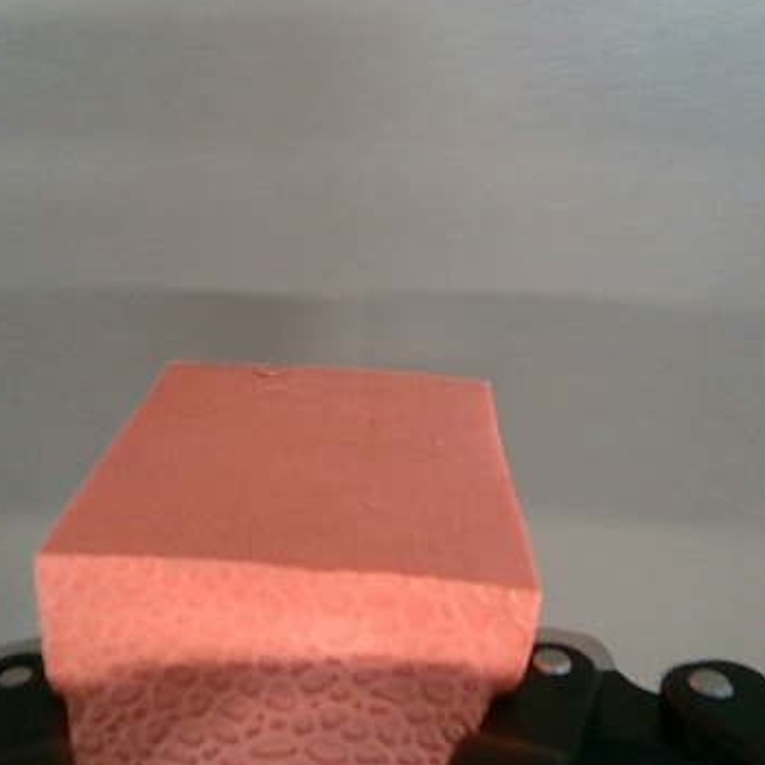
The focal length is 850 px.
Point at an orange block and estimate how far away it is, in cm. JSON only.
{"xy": [286, 581], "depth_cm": 9.8}
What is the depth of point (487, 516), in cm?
11.2
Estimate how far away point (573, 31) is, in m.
0.202
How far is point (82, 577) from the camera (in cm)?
9.8
